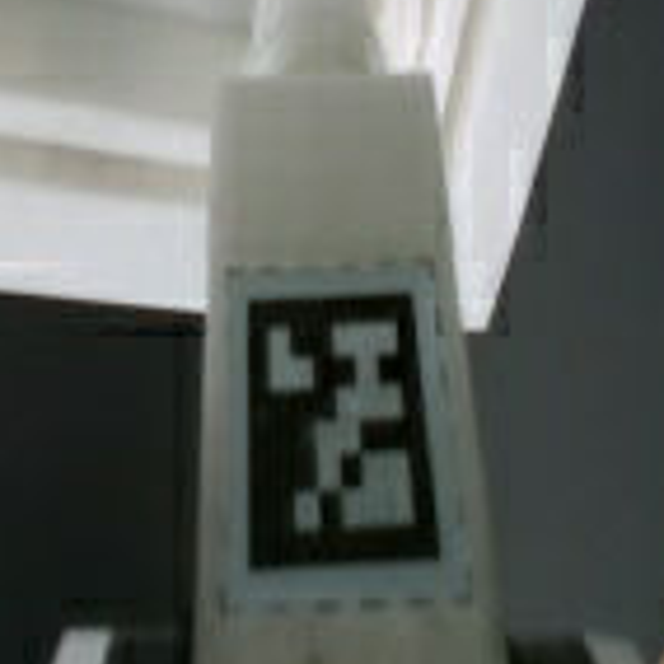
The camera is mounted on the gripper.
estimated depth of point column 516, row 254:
24 centimetres
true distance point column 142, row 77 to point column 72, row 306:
7 centimetres
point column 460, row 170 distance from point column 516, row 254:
6 centimetres
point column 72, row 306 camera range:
22 centimetres
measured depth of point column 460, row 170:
18 centimetres
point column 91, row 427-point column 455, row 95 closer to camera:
point column 455, row 95
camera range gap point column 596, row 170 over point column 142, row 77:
6 centimetres
